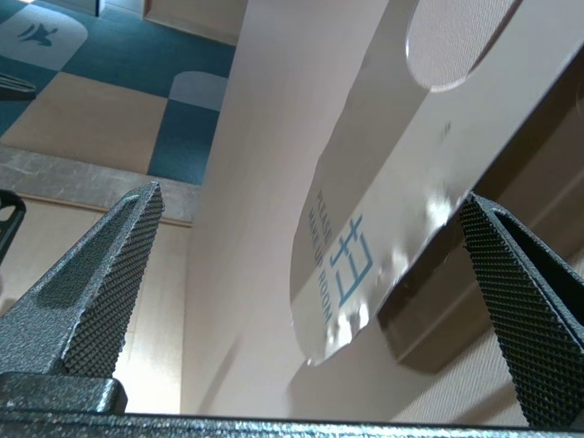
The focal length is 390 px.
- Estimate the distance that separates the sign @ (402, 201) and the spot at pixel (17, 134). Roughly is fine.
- Around 68 inches
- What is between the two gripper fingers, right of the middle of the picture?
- It is a door hanger tag with blue printing and a rounded hole near its top.
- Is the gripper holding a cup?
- No, there is no cup in the gripper.
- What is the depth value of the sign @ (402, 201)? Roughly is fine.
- Around 4 inches
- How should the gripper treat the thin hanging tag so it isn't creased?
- Grip it gently by its flat faces.
